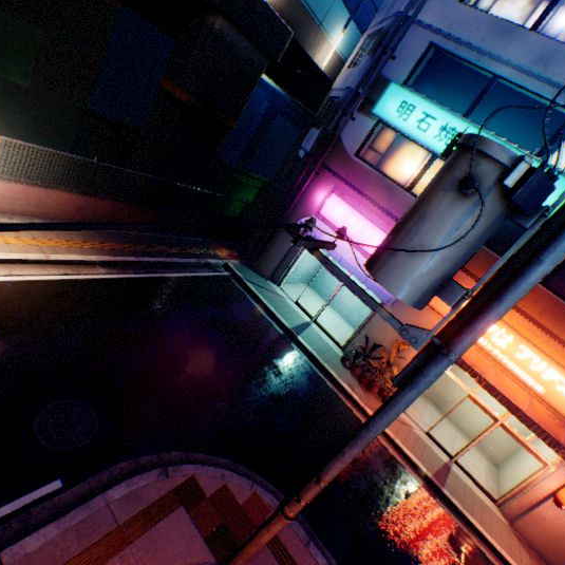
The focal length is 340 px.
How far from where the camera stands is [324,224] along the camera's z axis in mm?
14919

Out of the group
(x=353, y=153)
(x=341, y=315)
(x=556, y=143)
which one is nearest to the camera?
(x=556, y=143)

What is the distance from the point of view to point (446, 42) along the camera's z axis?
11698 millimetres

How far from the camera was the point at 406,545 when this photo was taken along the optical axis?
28.1 ft

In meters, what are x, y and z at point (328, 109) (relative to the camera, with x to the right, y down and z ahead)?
(2.33, -8.65, 16.65)

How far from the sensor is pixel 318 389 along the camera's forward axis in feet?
38.9

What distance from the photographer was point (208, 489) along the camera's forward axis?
265 inches

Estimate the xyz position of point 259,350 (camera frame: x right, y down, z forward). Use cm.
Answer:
(-79, 232, 1174)

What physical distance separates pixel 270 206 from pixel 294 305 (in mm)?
5732

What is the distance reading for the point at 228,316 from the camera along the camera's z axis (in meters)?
12.3

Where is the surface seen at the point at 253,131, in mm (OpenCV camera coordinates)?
(-4894, -26346, 58599)

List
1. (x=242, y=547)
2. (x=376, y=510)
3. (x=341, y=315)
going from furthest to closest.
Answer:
1. (x=341, y=315)
2. (x=376, y=510)
3. (x=242, y=547)

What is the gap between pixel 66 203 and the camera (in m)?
10.6

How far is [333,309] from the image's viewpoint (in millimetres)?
17964

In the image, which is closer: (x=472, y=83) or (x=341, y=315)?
(x=472, y=83)

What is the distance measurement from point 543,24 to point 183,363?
15555 mm

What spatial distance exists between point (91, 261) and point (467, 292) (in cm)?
1031

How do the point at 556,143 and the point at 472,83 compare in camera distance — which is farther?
the point at 472,83

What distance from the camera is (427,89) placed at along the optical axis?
1270 cm

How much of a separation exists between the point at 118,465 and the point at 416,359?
5.82 metres

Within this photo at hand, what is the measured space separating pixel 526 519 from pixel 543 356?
5.44 metres

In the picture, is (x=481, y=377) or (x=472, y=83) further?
(x=472, y=83)

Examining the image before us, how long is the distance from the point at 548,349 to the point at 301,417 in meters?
8.46
